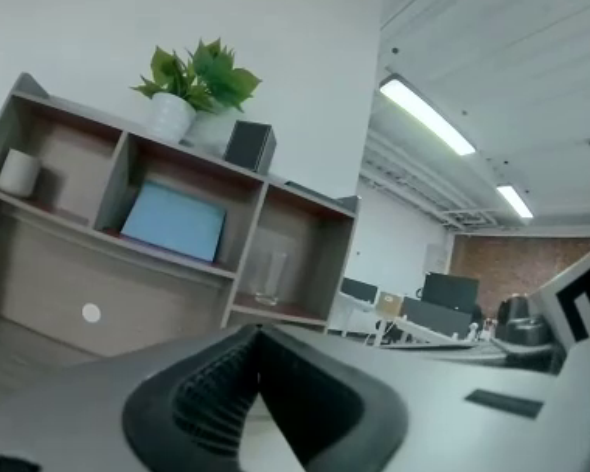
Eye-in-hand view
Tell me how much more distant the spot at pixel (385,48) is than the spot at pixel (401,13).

~363 millimeters

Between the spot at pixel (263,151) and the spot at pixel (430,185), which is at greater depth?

the spot at pixel (430,185)

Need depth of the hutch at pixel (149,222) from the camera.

~454 millimeters

